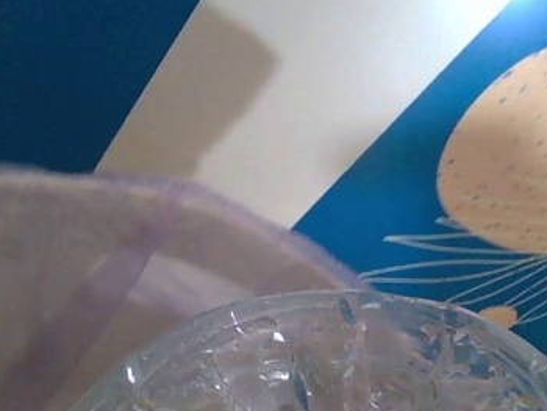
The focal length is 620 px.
How long would a straight line from pixel <424, 57> to pixel <61, 85> be, in millimeters? Format: JSON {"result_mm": 192}
Pixel <533, 107> is how far from pixel <371, 272>, in millimeters? Format: JSON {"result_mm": 159}
Measure pixel <72, 78> to pixel <275, 244>, straight line. [millimeters] Format: JSON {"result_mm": 174}
Pixel <424, 57> or pixel <371, 272>, which one's closer? Format: JSON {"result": "pixel <424, 57>"}
What depth does the camera see pixel <533, 107> at, in millimeters? Format: JSON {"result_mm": 339}
depth of pixel <275, 244>
[millimeters] Format: JSON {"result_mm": 226}
what is distance of pixel <72, 78> to the camera
[millimeters] Format: JSON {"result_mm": 338}
camera to pixel <61, 236> distance pls
[millimeters] Format: JSON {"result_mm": 204}
